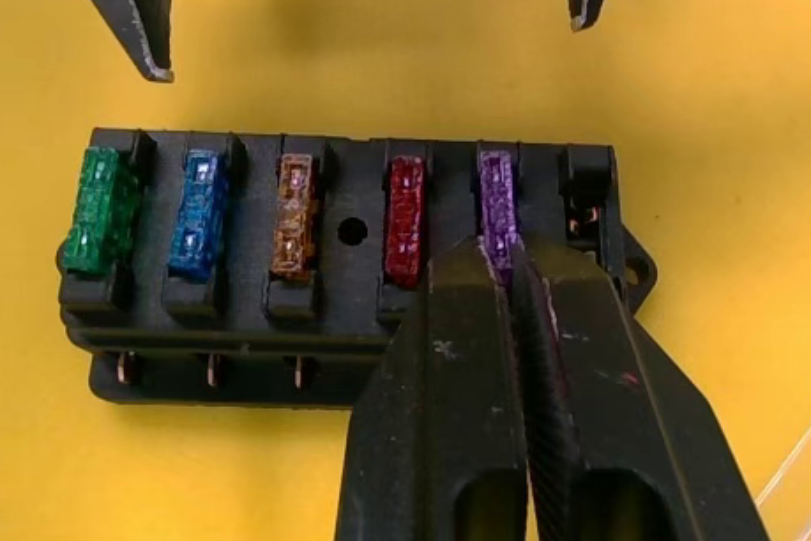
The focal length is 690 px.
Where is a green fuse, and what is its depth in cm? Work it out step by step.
Location: (98, 239)
Opposite edges: (92, 275), (118, 152)
Size in pixels = sqrt((118 - 92)**2 + (275 - 152)**2) = 126 px
True size ~ 1.9 cm
Distance = focal length * true size / size in pixels = 690 * 1.9 / 126 = 10.4 cm
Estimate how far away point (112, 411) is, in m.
0.126
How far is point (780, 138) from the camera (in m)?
0.157
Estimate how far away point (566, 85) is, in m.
0.159
